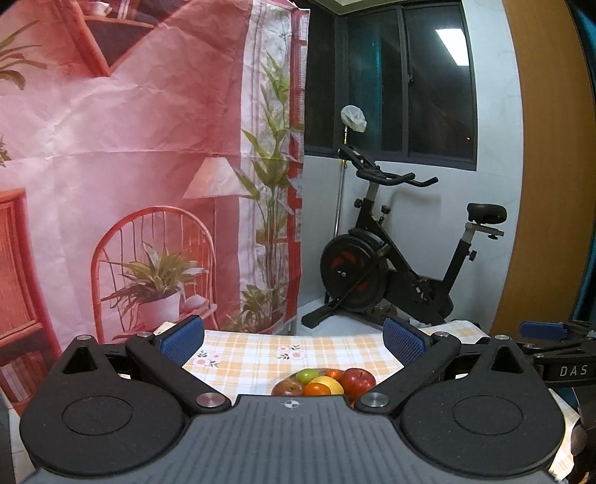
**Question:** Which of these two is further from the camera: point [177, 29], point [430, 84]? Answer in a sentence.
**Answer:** Point [430, 84] is further.

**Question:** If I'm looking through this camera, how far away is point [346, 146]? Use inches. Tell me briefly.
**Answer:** About 56.4 in from the camera.

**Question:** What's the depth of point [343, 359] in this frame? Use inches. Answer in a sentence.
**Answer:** It's about 22.9 in away.

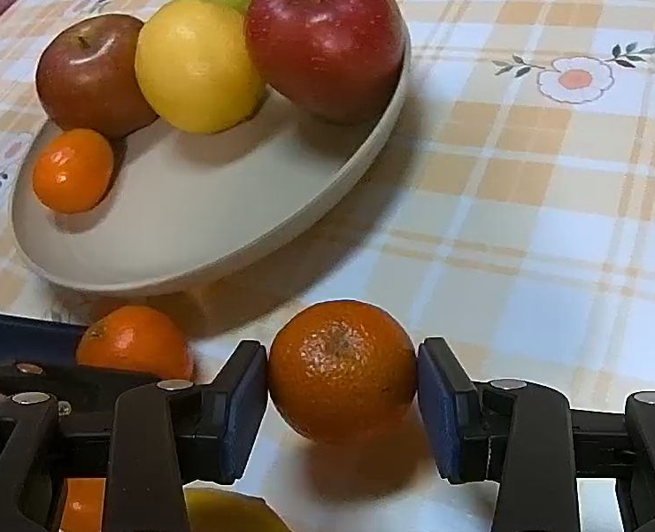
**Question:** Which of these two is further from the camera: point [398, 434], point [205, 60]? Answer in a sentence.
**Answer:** Point [205, 60] is further.

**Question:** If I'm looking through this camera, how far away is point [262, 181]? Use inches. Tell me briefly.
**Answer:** About 10.4 in from the camera.

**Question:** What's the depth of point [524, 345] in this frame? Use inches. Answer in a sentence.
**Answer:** It's about 7.3 in away.

